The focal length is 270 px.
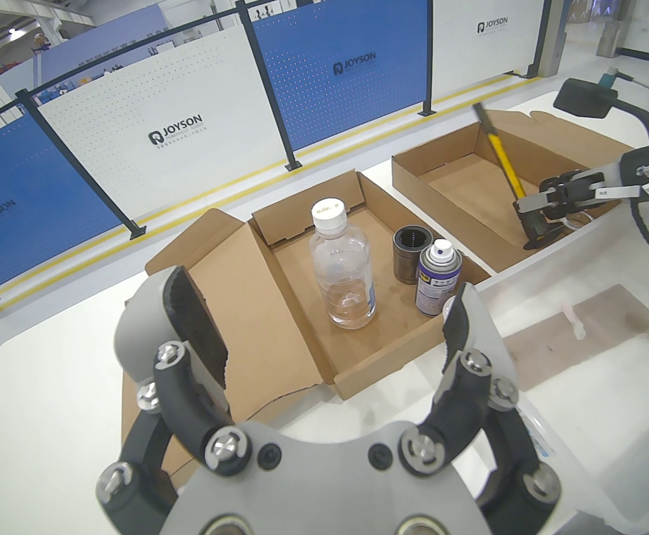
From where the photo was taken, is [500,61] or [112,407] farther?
[500,61]

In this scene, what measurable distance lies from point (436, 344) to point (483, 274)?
0.326 feet

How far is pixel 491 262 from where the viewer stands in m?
0.36

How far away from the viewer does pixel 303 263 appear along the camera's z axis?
449 mm

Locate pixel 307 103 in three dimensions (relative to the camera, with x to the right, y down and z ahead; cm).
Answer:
(-14.5, -136.9, 219.0)

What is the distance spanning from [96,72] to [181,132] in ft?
2.06

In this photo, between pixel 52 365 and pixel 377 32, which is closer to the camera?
pixel 52 365

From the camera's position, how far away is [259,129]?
2.17 metres

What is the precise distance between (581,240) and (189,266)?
55.0cm

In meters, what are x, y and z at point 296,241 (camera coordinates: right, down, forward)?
(-0.051, -0.047, 0.487)

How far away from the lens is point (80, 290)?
1.94 metres

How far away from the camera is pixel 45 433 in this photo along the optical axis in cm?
34.0

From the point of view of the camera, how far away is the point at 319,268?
0.889ft

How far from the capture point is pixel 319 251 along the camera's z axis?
0.26m

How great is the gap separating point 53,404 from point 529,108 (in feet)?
3.75

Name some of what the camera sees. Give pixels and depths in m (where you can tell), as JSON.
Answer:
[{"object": "spray can", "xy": [439, 278], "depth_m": 0.282}, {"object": "black sleeve", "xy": [411, 255], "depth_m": 0.335}, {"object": "clear bottle", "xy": [340, 276]}]

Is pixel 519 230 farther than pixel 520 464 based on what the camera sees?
Yes

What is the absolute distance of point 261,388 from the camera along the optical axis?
0.879ft
